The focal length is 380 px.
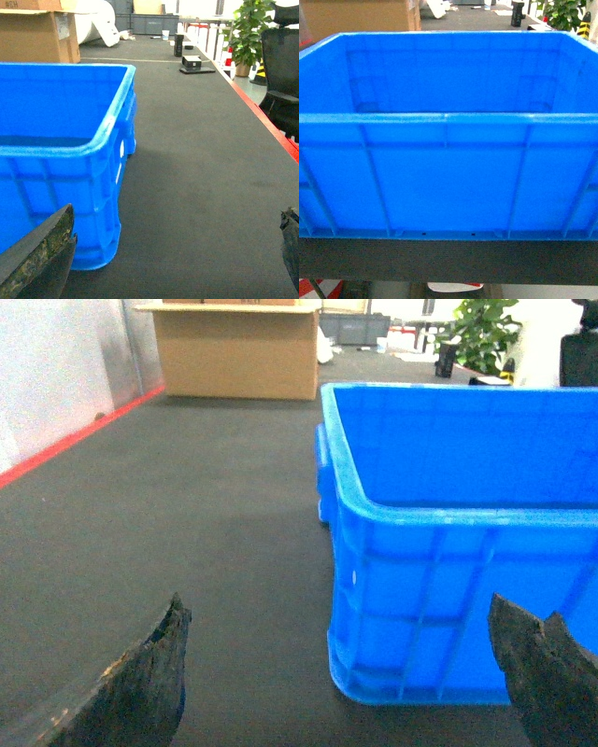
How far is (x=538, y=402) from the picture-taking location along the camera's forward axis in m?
0.465

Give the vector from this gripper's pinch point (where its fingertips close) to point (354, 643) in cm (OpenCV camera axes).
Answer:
(2.3, 5.4, 15.8)

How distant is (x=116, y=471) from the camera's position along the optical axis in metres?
0.670

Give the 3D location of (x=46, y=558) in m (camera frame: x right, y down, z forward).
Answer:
(-0.307, 0.031, 0.442)

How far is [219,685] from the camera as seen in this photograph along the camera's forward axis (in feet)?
0.985

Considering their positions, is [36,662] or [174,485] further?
[174,485]

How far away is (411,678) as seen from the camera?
27.1 centimetres

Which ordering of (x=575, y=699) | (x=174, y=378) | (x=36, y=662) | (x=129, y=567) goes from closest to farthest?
(x=575, y=699) → (x=36, y=662) → (x=129, y=567) → (x=174, y=378)

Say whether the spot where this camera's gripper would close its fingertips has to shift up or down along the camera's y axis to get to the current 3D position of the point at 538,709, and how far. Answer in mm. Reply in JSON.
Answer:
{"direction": "down", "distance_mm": 18}

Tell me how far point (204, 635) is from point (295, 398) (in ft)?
3.087

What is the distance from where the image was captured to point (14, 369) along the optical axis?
0.688 m

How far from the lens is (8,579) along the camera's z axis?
405 mm

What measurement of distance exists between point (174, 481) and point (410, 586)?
1.674 ft

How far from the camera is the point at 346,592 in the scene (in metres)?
0.254

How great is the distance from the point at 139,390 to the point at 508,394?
109.2 cm

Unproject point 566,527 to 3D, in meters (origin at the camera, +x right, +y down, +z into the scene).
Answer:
(0.132, -0.002, 0.191)

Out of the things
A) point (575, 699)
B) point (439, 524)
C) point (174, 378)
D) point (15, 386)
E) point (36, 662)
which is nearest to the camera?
point (575, 699)

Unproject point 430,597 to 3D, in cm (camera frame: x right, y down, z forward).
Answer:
(7.3, 3.9, 22.5)

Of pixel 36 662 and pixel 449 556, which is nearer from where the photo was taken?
pixel 449 556

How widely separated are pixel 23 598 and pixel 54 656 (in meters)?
0.100

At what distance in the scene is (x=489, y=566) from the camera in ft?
0.690

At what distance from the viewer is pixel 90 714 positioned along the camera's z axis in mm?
67

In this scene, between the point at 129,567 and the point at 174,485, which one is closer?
the point at 129,567

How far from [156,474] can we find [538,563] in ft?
1.982

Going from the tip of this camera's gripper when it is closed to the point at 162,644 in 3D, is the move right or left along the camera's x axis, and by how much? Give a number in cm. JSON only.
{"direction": "left", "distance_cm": 4.1}

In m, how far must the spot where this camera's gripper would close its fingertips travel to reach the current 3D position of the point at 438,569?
0.129

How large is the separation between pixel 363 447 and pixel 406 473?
0.240ft
